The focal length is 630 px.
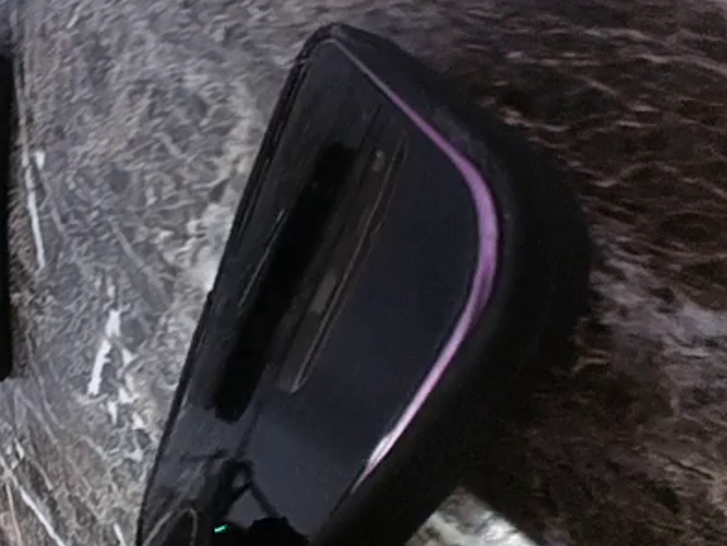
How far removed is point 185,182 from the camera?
0.153 m

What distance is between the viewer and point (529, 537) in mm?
102

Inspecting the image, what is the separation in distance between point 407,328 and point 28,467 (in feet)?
0.835

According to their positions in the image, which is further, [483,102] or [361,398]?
[483,102]

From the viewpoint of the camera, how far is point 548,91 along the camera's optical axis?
0.093m

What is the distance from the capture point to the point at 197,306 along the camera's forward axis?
15.5 cm

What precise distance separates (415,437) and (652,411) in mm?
45

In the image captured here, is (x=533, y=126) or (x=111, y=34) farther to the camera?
(x=111, y=34)

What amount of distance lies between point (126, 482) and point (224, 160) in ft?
0.377

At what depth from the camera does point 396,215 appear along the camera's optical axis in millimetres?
72

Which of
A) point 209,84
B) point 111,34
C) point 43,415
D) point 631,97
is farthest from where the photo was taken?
point 43,415

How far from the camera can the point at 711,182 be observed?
7.9 cm

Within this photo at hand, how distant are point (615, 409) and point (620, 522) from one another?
1.9 centimetres

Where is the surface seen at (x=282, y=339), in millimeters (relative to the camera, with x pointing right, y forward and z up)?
(-12, 91, -10)

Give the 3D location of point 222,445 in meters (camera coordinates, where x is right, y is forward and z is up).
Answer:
(-0.023, 0.103, -0.029)

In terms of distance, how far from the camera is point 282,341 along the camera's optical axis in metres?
0.091

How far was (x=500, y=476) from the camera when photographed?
0.105 m

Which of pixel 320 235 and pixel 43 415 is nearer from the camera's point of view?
pixel 320 235

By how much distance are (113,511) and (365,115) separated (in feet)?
0.586

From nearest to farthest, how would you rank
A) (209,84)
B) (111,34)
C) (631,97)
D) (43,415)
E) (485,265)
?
(485,265) < (631,97) < (209,84) < (111,34) < (43,415)

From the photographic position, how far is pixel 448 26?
0.103 meters

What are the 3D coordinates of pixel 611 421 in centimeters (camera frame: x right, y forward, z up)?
(3.8, 9.2, -2.3)
